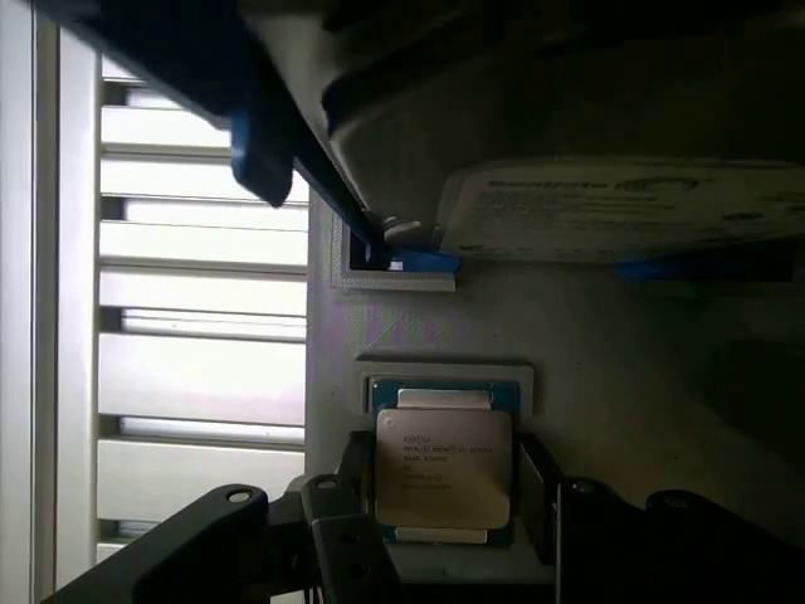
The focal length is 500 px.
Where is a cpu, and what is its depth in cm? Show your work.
Position in the image: (442, 469)
Endpoints: (441, 542), (445, 386)
Apparent size = sqrt((445 - 441)**2 + (542 - 386)**2) = 156 px
Physical size ~ 4.6 cm
Depth = focal length * physical size / apparent size = 500 * 4.6 / 156 = 14.7 cm
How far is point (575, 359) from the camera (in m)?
0.166
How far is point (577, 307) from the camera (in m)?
0.165
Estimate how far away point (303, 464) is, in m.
0.177
